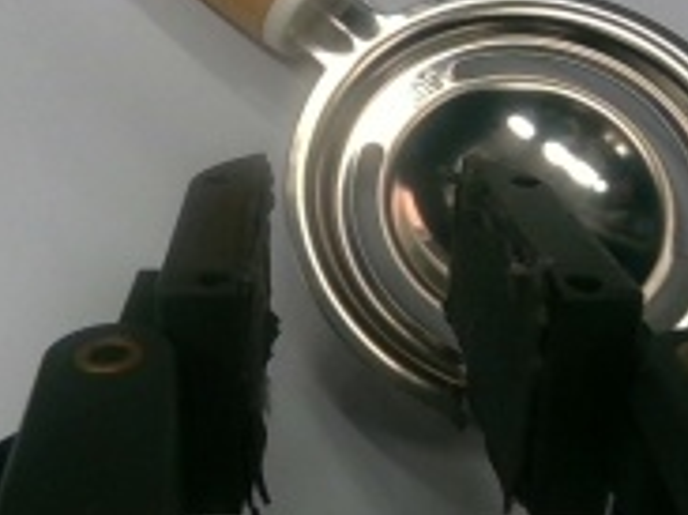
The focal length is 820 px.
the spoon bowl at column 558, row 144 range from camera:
5.1 inches
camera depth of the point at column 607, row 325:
2.9 inches
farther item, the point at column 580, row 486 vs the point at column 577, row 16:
The point at column 577, row 16
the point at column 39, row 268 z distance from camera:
5.2 inches
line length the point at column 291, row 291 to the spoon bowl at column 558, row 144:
1.9 inches
